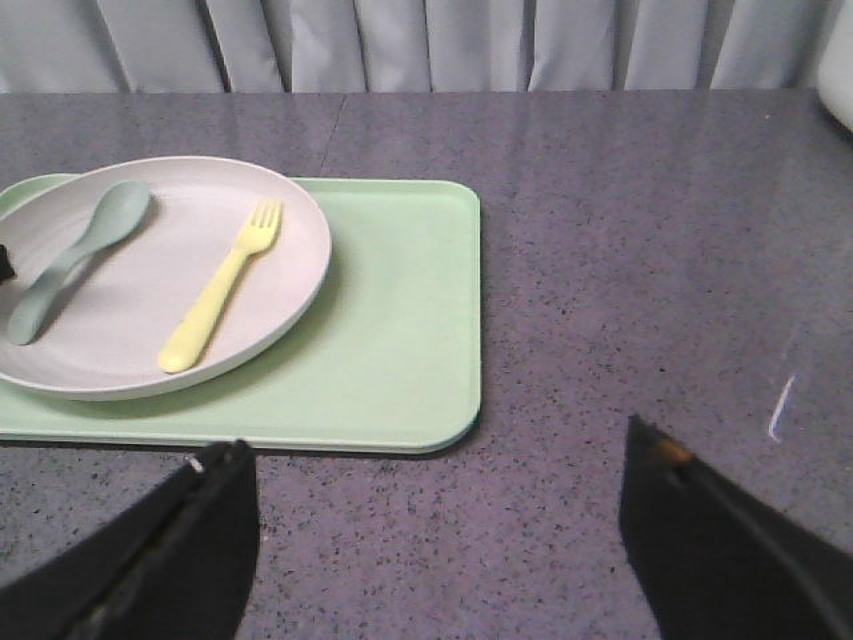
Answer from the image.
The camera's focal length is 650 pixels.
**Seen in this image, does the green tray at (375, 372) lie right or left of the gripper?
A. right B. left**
B. left

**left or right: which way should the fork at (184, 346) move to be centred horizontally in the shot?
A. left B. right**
B. right

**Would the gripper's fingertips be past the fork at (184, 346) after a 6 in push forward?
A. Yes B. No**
B. No

